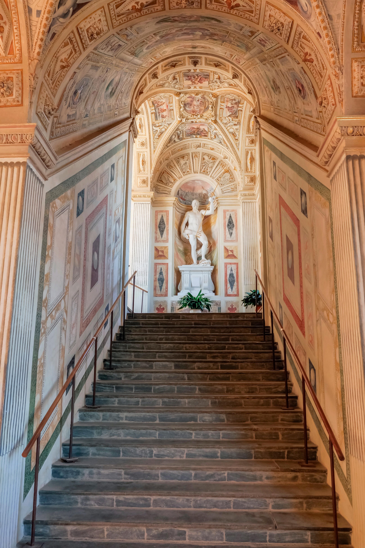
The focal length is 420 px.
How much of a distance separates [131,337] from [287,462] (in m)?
4.04

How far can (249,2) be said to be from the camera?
5656mm

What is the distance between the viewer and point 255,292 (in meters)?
10.8

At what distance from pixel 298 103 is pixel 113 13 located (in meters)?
2.86

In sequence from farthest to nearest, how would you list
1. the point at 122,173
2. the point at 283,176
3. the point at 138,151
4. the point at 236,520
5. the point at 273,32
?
the point at 138,151
the point at 122,173
the point at 283,176
the point at 273,32
the point at 236,520

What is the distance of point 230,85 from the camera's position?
11.6 metres

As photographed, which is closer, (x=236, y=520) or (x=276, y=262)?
(x=236, y=520)

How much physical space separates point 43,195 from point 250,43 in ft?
15.1

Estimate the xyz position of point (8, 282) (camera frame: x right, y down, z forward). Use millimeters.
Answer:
(-1744, 89, 4191)

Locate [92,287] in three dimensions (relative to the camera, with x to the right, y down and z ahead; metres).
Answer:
(-1.48, 0.22, 6.80)

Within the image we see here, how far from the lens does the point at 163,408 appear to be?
5.78 m

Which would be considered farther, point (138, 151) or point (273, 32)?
point (138, 151)

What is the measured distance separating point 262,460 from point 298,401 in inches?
50.4

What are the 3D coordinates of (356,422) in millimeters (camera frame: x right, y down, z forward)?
(1635, 1396, 3914)

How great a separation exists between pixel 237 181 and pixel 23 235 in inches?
453

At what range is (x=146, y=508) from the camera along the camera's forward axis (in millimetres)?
4207

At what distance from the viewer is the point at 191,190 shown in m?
15.8

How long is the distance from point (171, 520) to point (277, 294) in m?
4.45

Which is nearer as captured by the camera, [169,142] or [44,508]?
[44,508]

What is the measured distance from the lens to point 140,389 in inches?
247

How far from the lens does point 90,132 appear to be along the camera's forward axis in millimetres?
6742

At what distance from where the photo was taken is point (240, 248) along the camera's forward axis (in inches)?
573

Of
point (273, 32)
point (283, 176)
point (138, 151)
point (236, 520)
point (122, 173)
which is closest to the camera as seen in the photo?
point (236, 520)
